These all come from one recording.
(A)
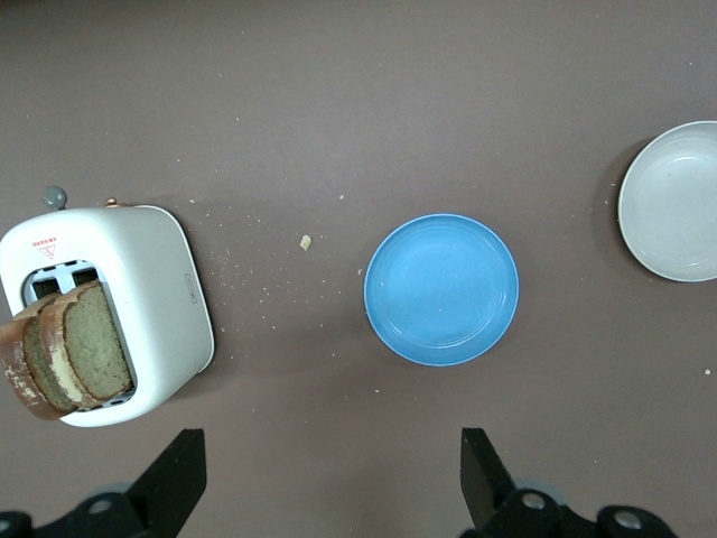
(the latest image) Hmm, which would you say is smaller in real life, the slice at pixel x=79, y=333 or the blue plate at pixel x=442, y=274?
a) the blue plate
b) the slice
b
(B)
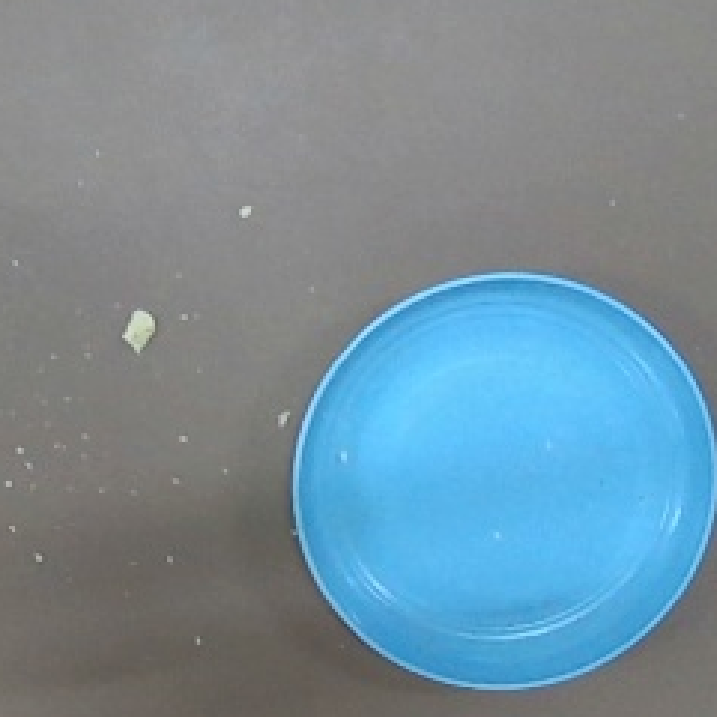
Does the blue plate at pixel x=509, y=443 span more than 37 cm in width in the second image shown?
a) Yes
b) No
b
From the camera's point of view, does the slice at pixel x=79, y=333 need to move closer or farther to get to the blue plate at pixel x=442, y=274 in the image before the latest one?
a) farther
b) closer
a
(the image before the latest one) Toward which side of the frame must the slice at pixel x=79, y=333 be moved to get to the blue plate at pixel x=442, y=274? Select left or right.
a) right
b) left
a
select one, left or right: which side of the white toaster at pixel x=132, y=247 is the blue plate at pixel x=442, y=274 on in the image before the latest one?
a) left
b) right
b
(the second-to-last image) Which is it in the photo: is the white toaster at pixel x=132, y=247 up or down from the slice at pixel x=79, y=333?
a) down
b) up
b
